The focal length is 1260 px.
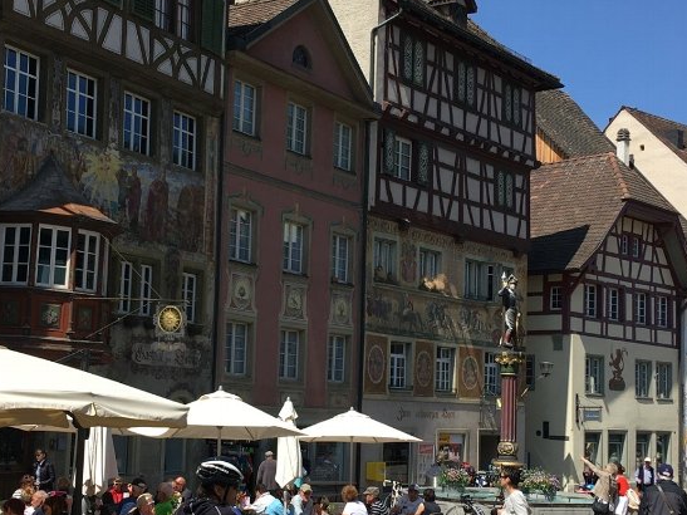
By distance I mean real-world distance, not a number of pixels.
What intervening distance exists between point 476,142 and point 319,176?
25.8 feet

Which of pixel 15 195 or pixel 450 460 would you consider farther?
pixel 450 460

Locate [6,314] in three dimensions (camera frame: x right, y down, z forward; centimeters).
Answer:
(-609, 103, 2267)

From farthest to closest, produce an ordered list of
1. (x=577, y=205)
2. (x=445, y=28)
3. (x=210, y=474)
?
(x=577, y=205) > (x=445, y=28) > (x=210, y=474)

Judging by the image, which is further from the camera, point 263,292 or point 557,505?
point 263,292

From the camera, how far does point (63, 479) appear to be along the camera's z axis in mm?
23882

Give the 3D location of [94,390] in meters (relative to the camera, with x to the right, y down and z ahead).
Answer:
(-2.14, 1.14, 10.76)

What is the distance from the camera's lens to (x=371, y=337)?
34.6 meters

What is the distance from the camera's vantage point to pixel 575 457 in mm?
42350

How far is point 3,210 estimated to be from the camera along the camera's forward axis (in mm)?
22676

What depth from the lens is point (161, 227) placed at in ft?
89.2

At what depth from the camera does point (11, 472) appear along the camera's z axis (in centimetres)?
2337

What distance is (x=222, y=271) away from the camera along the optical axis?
29.2 m

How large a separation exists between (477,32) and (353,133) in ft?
29.4

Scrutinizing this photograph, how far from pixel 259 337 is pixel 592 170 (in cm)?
2051

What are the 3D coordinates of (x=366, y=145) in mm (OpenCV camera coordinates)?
(625, -3119, 35277)

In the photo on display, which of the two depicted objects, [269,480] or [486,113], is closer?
[269,480]

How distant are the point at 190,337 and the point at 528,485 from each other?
8048 millimetres

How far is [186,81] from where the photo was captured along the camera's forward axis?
2807 cm

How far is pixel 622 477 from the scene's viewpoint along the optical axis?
2404 centimetres

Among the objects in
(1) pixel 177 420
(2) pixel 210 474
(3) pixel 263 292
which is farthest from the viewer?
(3) pixel 263 292

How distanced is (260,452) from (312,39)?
10875 mm

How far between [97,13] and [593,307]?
24130 millimetres
